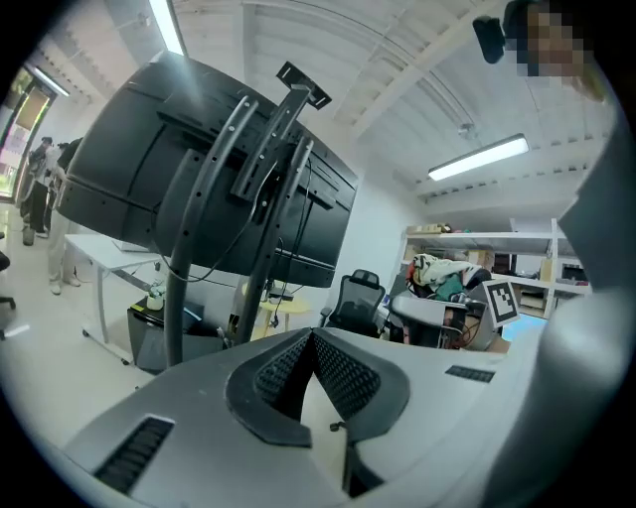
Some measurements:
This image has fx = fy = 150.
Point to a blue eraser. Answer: not in the image
Point to the stand, then give the depth in cm. Answer: (267, 197), 48 cm
